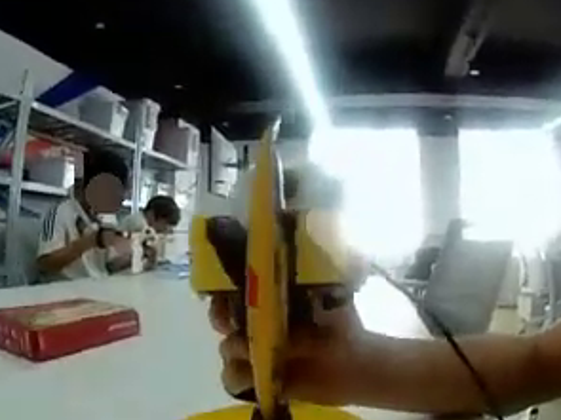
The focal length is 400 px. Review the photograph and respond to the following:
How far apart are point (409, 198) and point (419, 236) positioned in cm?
48.6

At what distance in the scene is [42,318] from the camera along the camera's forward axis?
1.713ft

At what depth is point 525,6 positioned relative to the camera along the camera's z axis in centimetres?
248.6

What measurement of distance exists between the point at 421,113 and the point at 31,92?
429.3 centimetres

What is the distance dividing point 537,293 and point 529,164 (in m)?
1.83

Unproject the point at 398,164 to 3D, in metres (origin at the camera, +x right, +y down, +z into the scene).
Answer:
(1.475, -0.577, 4.886)

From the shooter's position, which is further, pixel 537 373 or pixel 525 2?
pixel 525 2

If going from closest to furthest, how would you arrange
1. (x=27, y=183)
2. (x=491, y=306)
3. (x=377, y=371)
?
(x=377, y=371), (x=491, y=306), (x=27, y=183)

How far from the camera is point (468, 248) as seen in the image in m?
1.16

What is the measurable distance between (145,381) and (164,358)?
0.10 m

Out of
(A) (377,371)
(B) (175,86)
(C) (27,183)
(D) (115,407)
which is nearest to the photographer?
(A) (377,371)

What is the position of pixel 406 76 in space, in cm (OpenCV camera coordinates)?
(140.8, -150.8, 422.0)

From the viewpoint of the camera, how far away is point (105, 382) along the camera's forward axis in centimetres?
41.9

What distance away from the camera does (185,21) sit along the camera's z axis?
318.5 centimetres

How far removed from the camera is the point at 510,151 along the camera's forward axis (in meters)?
4.46

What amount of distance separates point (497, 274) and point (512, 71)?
12.153 feet

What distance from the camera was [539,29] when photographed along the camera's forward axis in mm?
2750

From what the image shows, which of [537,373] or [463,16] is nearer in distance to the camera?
[537,373]

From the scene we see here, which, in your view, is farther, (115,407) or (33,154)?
(33,154)

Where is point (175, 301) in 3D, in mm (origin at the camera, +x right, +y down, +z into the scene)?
(-298, 258, 1099)

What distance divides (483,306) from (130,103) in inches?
149.72

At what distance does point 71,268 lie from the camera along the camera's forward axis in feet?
4.97

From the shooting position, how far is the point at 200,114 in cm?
533.9
